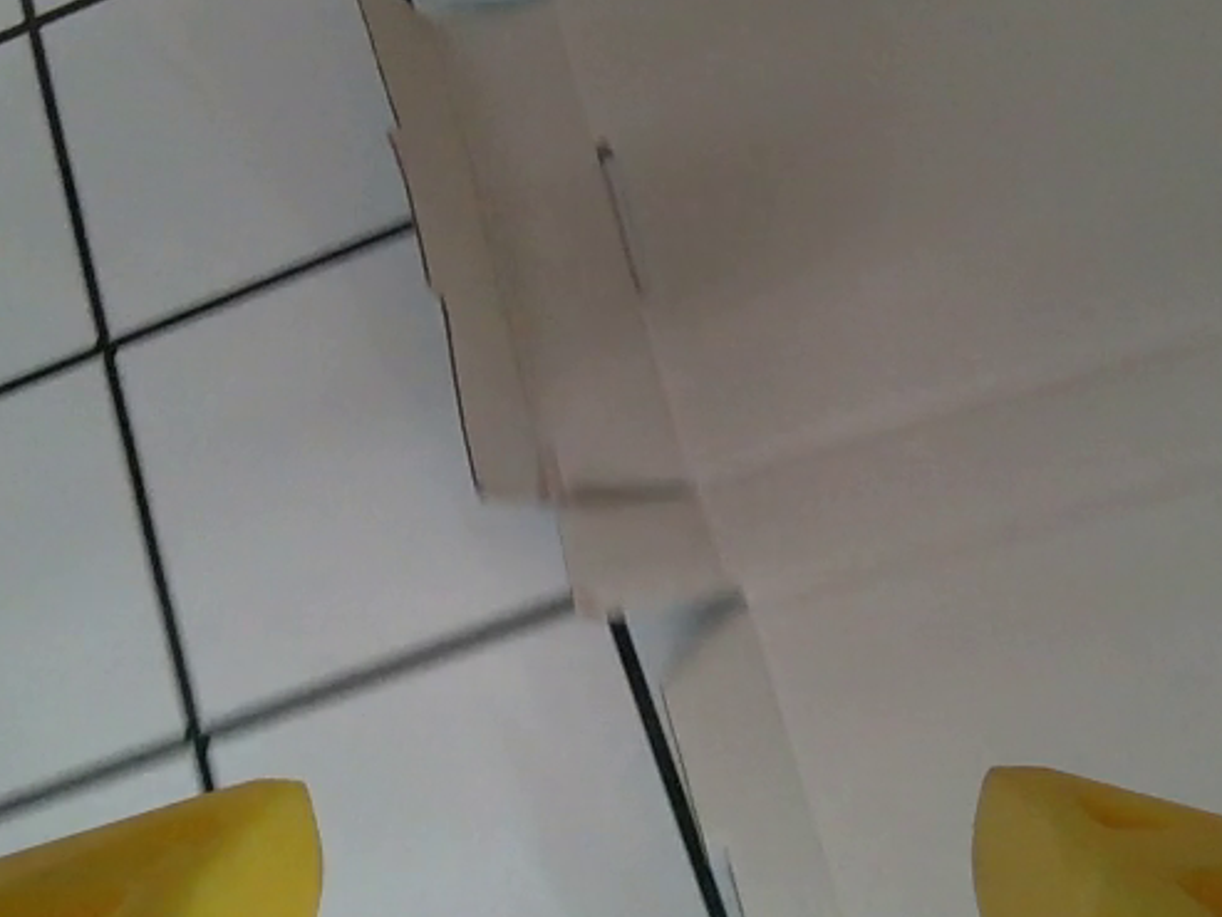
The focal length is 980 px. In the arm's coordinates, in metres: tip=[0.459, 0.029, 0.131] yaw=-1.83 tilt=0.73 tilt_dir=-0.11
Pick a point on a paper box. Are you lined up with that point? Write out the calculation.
Paper box: at (1017, 236)
Spot straight below the gripper: (715, 767)
Gap right in the image ≈ 0.073 m
Gap up in the image ≈ 0.112 m
Image right, in the arm's axes = (cos(yaw), sin(yaw)) = (cos(-1.83), sin(-1.83)) = (-0.256, -0.967)
Image up, in the arm's axes = (-sin(yaw), cos(yaw)) = (0.967, -0.256)
Move = gap right * image right + gap up * image up = 0.073 * (-0.256, -0.967) + 0.112 * (0.967, -0.256) = (0.090, -0.099) m
Goal = tip + move = (0.459, 0.029) + (0.090, -0.099) = (0.549, -0.070) m
Length of the move = sqrt(0.090^2 + (-0.099)^2) = 0.134 m
Lined up (within 0.02 m)? 0.134 >= 0.02, so no
